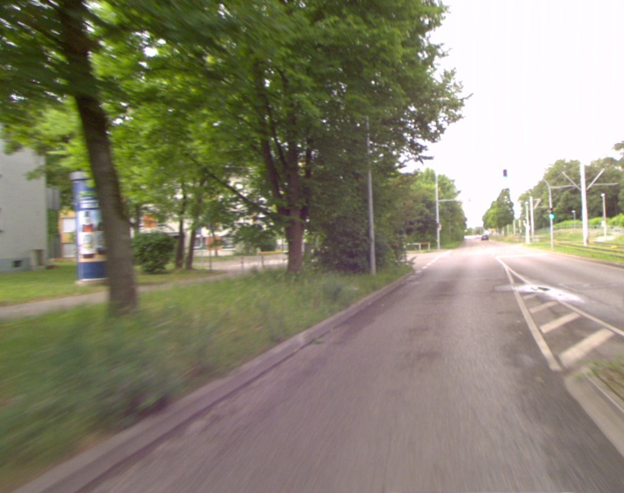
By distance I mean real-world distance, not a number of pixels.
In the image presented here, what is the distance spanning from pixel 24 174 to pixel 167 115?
52.7 feet

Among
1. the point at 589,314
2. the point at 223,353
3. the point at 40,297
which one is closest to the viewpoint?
the point at 223,353

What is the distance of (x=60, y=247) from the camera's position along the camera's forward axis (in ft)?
102

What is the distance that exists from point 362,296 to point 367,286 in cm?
245

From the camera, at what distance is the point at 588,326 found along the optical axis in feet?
28.4

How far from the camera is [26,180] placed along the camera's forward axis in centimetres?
2401

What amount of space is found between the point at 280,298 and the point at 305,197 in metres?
5.24

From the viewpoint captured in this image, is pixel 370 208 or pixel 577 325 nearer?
pixel 577 325

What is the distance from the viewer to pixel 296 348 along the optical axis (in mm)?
7774

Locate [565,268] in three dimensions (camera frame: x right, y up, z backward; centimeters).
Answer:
(1136, -100, -2127)

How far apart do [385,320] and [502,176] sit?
31.4 metres

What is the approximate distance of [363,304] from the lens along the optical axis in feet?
41.6

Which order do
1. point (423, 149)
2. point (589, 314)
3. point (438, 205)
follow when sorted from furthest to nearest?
point (438, 205) → point (423, 149) → point (589, 314)

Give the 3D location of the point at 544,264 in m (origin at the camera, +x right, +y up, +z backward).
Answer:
(12.22, -0.93, -25.08)

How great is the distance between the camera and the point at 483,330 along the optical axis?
29.4 feet

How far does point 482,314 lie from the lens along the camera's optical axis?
1090cm

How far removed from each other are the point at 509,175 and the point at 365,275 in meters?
23.4

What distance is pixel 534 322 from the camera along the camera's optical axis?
9404 millimetres

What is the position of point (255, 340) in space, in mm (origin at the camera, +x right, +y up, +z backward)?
(-706, -1358, -7767)

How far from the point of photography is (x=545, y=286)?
1553 centimetres

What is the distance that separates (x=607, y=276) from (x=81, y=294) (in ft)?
58.5

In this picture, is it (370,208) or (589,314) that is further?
(370,208)
